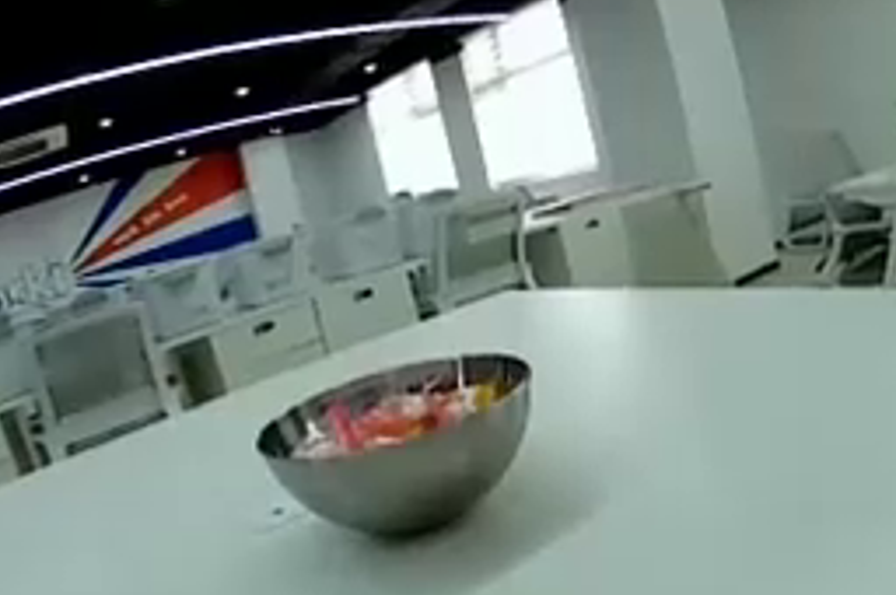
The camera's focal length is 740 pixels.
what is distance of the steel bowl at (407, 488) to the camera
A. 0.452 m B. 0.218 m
A.

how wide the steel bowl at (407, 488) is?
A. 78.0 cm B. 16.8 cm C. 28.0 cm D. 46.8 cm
B.

